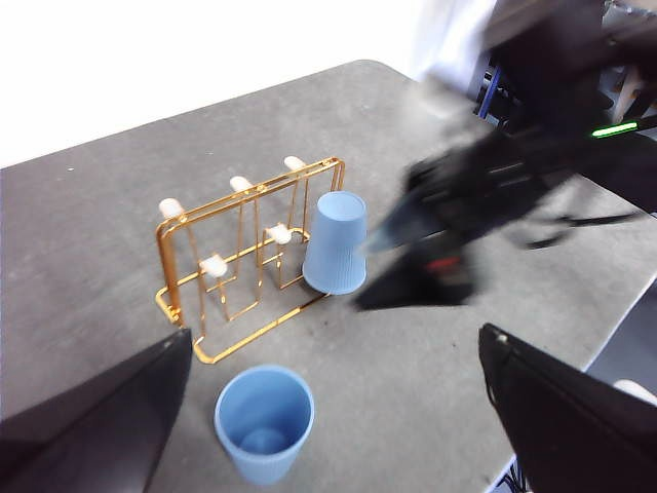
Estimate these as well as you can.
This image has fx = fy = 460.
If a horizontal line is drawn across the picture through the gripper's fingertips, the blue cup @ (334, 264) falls above it.
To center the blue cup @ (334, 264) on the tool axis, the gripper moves 0.2 centimeters left and 14.0 centimeters down.
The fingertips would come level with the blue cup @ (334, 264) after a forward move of 39.3 centimeters.
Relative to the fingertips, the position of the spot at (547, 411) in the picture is lower.
